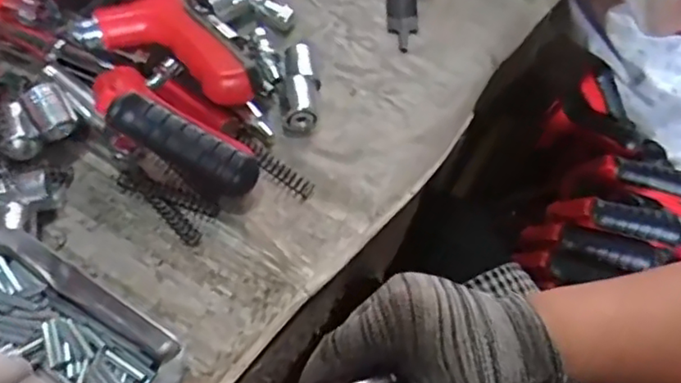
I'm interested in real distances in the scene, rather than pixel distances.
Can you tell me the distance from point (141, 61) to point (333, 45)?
0.519ft

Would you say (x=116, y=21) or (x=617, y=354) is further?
(x=116, y=21)

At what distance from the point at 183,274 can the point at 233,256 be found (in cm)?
3.4

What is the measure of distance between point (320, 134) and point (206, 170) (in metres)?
0.095

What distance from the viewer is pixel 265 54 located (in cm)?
50.6

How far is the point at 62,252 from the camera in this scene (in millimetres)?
432

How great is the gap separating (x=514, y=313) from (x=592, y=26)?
20.98 inches

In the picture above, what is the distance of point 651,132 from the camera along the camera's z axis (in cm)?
78.9

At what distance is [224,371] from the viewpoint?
1.276 ft

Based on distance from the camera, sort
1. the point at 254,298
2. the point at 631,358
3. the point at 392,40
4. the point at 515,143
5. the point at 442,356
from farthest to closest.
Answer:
the point at 515,143 → the point at 392,40 → the point at 254,298 → the point at 631,358 → the point at 442,356

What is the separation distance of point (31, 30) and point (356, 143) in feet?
0.906

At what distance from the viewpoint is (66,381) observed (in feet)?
1.237

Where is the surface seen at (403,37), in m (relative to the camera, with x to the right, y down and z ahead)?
(0.055, -0.135, 0.538)

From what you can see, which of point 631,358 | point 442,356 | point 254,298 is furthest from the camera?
point 254,298

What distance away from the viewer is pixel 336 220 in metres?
0.447

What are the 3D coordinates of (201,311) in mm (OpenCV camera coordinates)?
(-91, 78, 409)

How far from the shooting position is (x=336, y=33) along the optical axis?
54.1 cm

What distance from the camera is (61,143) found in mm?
469

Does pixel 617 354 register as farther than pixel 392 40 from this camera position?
No

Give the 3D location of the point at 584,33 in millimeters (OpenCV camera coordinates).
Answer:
(304, -197, 756)

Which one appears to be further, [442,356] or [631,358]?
[631,358]

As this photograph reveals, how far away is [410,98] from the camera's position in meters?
0.506

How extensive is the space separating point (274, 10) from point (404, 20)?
4.49 inches
